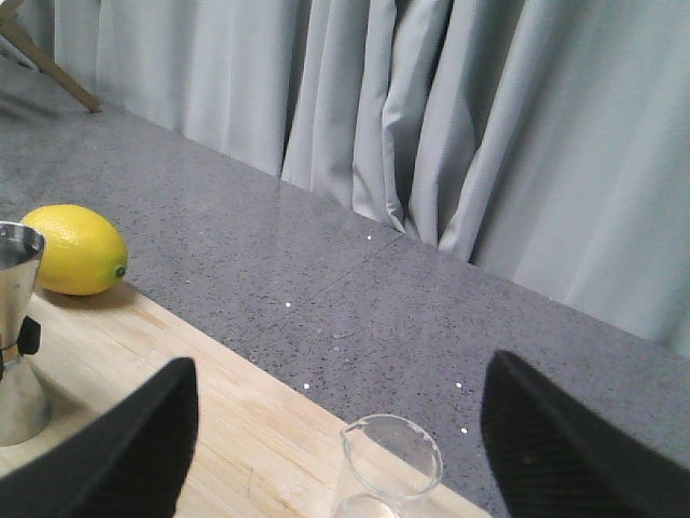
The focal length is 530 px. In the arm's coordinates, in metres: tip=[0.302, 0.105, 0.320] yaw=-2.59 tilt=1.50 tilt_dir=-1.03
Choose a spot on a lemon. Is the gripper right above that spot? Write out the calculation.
Lemon: at (84, 254)
Going straight down, the gripper lands: below the picture
Gap right in the picture ≈ -0.168 m
Gap up in the picture ≈ 0.248 m
Picture right, in the arm's axes = (cos(yaw), sin(yaw)) = (cos(-2.59), sin(-2.59)) = (-0.852, -0.524)
Picture up, in the arm's axes = (-sin(yaw), cos(yaw)) = (0.524, -0.852)
Move = gap right * picture right + gap up * picture up = -0.168 * (-0.852, -0.524) + 0.248 * (0.524, -0.852) = (0.273, -0.123) m
New position = tip + move = (0.302, 0.105) + (0.273, -0.123) = (0.575, -0.018) m
Length of the move = sqrt(0.273^2 + (-0.123)^2) = 0.299 m
Lined up (within 0.02 m)? 0.299 >= 0.02, so no
